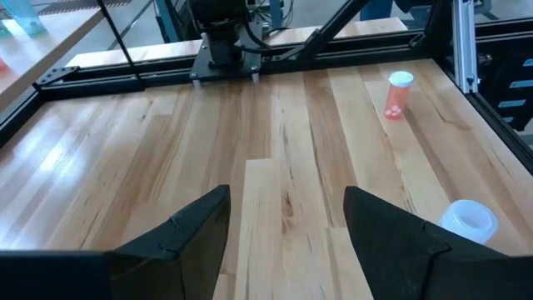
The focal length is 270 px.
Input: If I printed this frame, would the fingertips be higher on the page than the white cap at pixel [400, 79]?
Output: no
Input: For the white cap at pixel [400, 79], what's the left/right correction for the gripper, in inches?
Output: 6.3 right
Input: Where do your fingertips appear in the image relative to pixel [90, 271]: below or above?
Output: above
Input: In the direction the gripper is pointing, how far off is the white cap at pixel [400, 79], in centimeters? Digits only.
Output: 26.2
